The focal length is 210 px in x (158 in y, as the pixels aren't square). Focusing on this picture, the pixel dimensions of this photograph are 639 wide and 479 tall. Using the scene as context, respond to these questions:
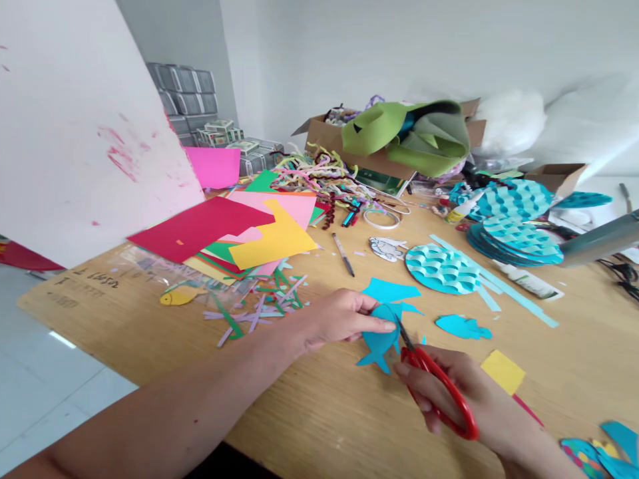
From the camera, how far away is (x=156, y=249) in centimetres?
34.9

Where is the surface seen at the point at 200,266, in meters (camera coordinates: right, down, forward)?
(-0.196, 0.058, 0.338)

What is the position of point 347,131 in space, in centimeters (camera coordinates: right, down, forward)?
(5.9, -29.9, 43.3)

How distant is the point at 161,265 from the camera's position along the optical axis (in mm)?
327

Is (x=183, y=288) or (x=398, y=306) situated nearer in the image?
(x=398, y=306)

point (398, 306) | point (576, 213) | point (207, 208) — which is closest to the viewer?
point (398, 306)

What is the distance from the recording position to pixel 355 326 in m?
0.202

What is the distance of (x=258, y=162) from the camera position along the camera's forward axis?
0.575 meters

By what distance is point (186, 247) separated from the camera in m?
0.360

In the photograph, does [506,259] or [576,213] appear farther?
[576,213]

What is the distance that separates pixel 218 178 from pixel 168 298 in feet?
1.544

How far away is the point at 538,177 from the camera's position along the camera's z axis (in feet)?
2.270

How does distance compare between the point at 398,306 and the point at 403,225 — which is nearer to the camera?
the point at 398,306

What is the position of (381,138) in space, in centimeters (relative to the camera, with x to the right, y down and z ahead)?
(10.7, -23.4, 36.4)

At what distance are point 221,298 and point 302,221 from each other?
0.242m

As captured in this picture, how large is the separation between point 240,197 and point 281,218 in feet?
0.425

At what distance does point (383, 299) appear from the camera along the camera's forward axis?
1.111 feet

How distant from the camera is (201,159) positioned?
60.0 cm

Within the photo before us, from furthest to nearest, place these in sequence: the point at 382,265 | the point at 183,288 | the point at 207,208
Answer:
1. the point at 207,208
2. the point at 382,265
3. the point at 183,288

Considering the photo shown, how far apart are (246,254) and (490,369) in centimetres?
41.1

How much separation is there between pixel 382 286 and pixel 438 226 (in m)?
0.299

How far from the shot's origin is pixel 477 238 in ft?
1.578

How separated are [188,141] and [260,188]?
396 millimetres
